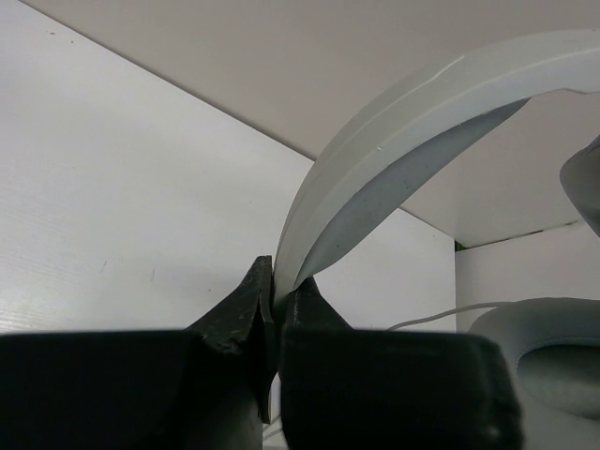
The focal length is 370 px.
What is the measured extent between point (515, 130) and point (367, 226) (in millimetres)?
595

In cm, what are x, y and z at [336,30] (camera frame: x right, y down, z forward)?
(4.7, -25.7, 47.5)

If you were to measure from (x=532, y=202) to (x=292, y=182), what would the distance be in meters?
0.512

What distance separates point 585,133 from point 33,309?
0.813 metres

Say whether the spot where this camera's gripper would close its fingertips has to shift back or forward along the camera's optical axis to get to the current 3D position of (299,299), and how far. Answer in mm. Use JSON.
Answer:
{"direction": "back", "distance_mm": 49}

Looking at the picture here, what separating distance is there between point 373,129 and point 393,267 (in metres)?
0.763

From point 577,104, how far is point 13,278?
77.7 cm

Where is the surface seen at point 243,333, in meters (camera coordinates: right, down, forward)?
(-0.012, 0.022, 0.077)

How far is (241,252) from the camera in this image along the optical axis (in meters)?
0.612

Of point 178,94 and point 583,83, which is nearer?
point 583,83

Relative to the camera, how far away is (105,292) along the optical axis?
480 mm

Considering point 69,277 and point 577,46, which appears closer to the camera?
point 577,46

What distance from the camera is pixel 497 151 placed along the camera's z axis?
64.2cm

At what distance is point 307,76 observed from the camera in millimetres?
556

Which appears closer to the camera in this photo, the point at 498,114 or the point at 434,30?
the point at 498,114

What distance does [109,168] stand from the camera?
0.523 metres

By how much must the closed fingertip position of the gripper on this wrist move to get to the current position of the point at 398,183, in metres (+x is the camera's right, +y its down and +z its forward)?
(0.034, -0.030, -0.044)

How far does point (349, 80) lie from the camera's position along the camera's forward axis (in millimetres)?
549

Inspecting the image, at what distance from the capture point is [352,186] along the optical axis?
0.309 feet

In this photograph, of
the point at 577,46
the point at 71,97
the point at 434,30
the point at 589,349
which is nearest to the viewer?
the point at 577,46

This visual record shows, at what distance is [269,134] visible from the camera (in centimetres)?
70.5

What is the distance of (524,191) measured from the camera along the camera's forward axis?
2.420 ft

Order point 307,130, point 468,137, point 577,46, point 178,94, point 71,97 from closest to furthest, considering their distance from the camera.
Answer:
point 577,46 → point 468,137 → point 71,97 → point 178,94 → point 307,130

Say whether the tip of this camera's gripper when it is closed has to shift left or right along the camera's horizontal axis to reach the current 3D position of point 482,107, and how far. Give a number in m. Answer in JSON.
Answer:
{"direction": "right", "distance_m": 0.047}

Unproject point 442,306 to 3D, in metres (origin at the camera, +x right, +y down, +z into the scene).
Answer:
(0.349, 0.190, 0.897)

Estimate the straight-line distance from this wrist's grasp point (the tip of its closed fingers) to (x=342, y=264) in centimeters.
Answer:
59.8

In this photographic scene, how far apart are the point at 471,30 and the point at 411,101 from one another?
0.451 meters
